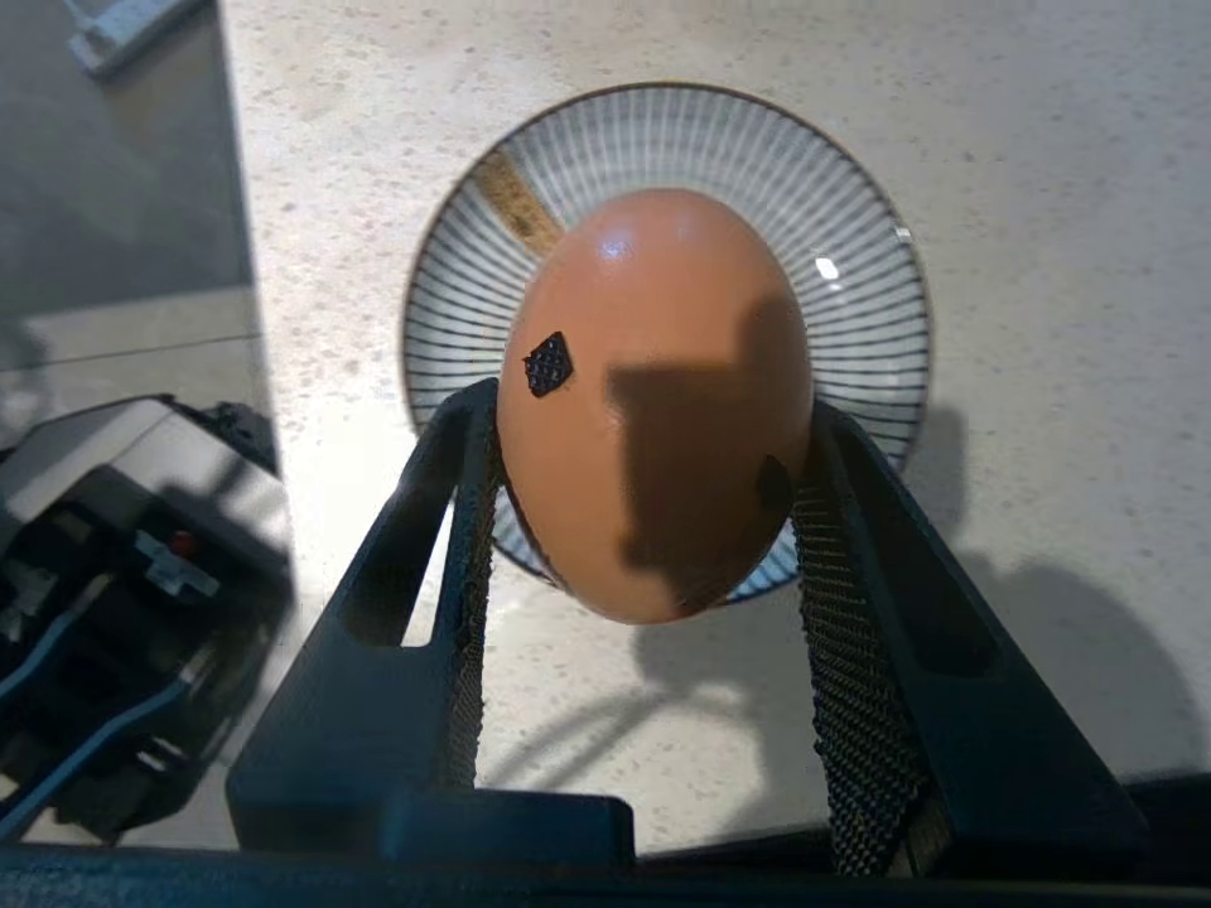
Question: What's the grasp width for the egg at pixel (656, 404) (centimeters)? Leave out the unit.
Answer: 4

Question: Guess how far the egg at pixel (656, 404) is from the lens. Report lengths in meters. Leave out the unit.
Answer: 0.10

